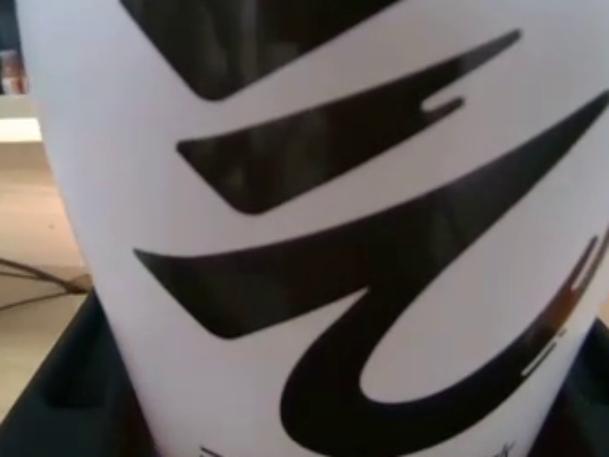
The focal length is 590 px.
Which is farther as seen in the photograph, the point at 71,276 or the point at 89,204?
the point at 71,276

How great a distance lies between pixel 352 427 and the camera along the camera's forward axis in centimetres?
6.7

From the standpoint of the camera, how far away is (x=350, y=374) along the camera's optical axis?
0.207 ft

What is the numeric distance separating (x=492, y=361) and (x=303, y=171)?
1.23 inches

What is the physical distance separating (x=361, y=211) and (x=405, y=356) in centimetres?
1.8

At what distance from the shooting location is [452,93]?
5.0 centimetres

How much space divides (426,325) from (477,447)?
0.072ft

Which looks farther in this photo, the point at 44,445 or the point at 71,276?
the point at 71,276

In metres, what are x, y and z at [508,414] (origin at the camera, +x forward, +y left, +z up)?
(0.071, -0.024, -0.022)

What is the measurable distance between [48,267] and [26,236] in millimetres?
38

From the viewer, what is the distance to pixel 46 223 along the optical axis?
576mm

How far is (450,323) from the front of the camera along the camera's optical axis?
2.40 inches

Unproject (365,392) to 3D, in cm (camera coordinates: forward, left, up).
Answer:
(6.4, -0.7, -1.8)

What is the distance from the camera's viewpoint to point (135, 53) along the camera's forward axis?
51mm

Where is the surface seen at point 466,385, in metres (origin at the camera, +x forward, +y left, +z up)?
(0.066, -0.018, -0.018)

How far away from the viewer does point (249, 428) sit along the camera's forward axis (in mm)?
69

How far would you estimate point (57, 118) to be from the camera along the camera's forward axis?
5.9 cm

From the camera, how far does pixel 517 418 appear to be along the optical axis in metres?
0.073
